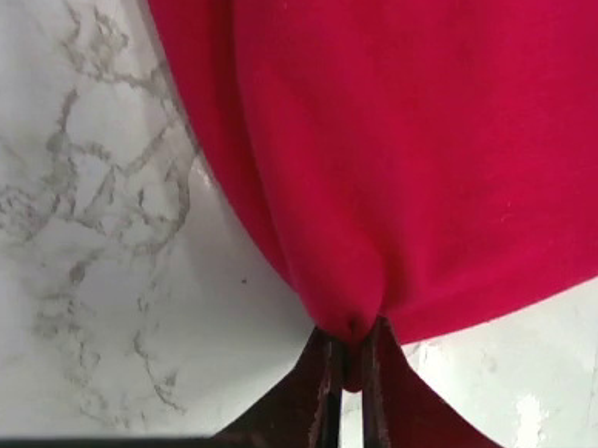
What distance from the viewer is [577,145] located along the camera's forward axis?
0.161m

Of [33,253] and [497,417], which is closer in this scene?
[33,253]

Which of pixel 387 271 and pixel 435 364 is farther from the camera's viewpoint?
pixel 435 364

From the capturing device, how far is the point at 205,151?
0.124 m

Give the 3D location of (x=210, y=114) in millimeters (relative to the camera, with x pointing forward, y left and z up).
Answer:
(122, 17, 21)

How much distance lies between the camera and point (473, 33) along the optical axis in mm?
138

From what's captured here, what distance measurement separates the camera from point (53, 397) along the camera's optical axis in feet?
0.419

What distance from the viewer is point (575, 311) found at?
0.628 ft

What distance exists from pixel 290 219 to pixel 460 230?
48 millimetres

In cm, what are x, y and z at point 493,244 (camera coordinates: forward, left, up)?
(15.7, -5.2, -0.5)

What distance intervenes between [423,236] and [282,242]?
0.037 metres

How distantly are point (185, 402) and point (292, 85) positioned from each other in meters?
0.076

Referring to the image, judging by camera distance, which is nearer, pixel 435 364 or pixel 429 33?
pixel 429 33

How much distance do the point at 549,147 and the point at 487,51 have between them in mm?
34

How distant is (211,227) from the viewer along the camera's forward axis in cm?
13.0

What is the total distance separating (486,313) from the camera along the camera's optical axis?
16.9cm

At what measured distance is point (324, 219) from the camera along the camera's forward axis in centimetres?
13.3

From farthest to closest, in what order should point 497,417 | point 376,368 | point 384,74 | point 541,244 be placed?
point 497,417 → point 541,244 → point 384,74 → point 376,368

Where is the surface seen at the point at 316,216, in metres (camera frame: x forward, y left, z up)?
(0.133, -0.004, 0.002)

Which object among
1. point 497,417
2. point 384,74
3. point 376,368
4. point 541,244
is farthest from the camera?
point 497,417

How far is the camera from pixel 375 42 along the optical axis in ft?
0.420

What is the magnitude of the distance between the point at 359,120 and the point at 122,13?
0.050 metres
